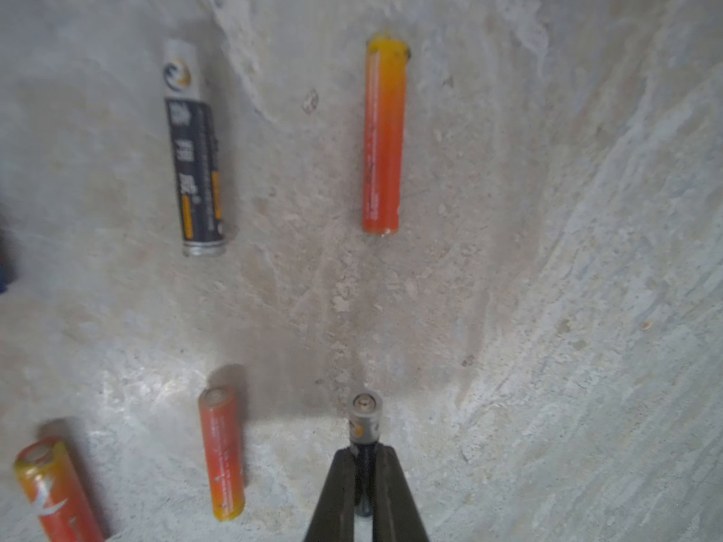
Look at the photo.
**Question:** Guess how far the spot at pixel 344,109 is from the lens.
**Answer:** about 85mm

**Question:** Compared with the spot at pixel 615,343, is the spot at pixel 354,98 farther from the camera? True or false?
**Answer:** false

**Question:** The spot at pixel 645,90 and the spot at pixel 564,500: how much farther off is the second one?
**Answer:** about 51mm

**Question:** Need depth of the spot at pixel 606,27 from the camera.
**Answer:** about 95mm

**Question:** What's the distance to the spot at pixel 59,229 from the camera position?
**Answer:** about 77mm

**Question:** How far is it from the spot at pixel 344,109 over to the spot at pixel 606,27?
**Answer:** about 84mm

